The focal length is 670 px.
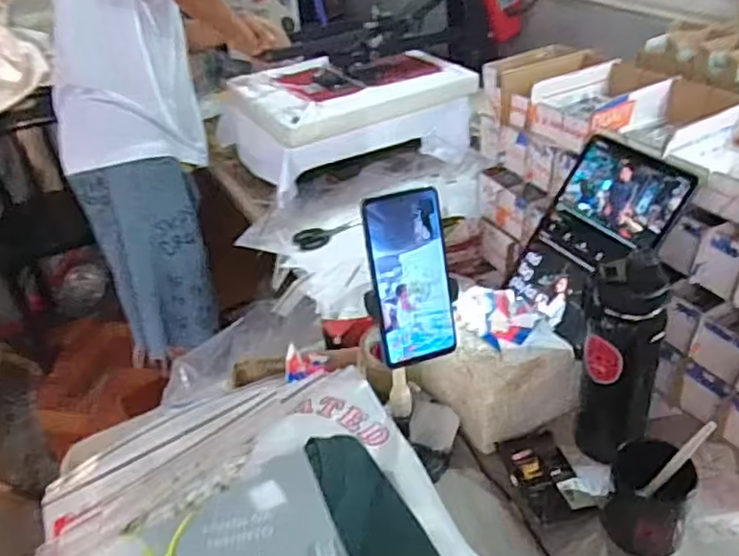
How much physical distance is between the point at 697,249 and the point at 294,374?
513 mm

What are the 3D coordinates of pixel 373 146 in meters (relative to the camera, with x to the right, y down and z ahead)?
(0.010, -0.304, 1.544)

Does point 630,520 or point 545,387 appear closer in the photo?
point 630,520

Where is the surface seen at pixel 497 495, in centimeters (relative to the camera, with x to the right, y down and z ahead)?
(14.8, 25.1, 77.5)

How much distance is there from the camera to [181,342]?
5.179 feet

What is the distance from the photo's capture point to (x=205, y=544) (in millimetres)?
529

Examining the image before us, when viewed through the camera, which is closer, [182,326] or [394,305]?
[394,305]

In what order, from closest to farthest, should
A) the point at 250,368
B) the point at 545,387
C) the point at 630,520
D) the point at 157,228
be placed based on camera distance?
the point at 630,520, the point at 545,387, the point at 250,368, the point at 157,228

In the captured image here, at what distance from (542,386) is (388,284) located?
30.2 cm

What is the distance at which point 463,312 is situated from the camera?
2.935 ft

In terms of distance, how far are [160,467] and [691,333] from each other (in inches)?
25.85

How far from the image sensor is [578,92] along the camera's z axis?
39.63 inches

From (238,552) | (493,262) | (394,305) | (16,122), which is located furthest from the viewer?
(16,122)

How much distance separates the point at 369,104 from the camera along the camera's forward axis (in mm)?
1489

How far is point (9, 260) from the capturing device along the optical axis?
2.426 metres

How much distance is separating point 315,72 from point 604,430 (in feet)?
3.940

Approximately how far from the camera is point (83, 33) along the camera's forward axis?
1.332m

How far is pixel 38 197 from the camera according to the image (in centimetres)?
247.1

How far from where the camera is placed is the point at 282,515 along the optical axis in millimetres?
558

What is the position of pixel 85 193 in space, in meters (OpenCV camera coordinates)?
(-0.615, -0.183, 1.449)

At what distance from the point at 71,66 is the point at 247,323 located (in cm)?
62.9

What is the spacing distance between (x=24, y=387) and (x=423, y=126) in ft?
5.935

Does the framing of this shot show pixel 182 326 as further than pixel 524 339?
Yes
